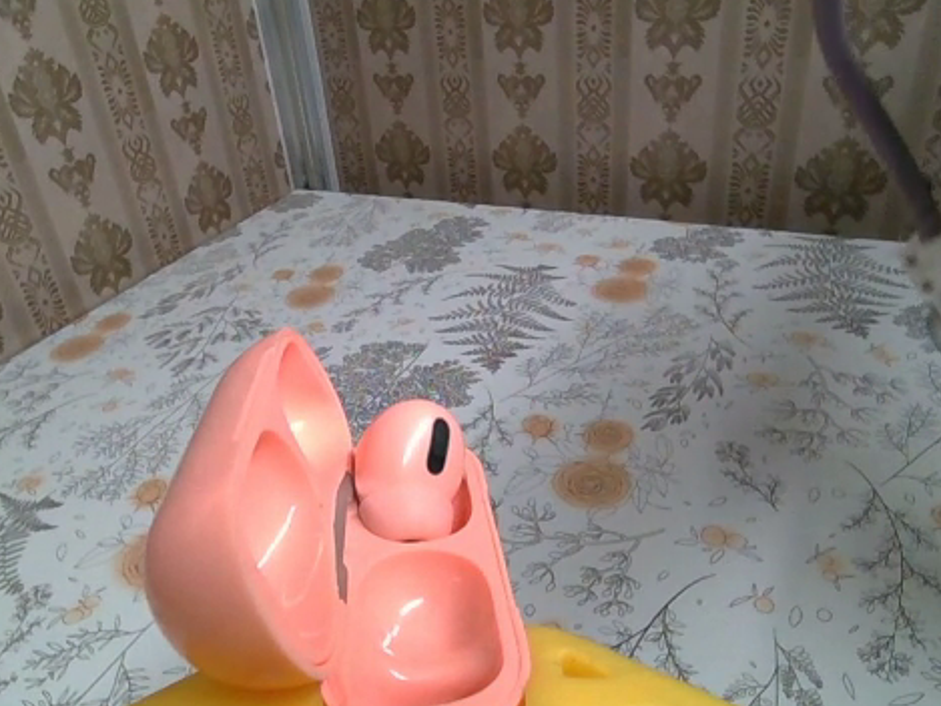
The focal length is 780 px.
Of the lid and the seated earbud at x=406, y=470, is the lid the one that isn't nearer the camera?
No.
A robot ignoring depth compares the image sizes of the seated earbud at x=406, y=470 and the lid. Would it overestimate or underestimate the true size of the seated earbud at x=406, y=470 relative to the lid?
Underestimate.
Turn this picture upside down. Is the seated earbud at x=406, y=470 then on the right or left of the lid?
Left.
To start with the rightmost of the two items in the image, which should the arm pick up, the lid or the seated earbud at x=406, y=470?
The seated earbud.
